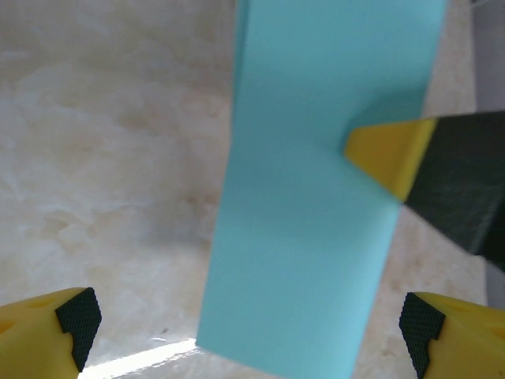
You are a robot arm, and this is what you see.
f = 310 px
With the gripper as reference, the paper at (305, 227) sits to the right.
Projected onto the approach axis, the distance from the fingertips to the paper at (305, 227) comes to 0.063 metres.
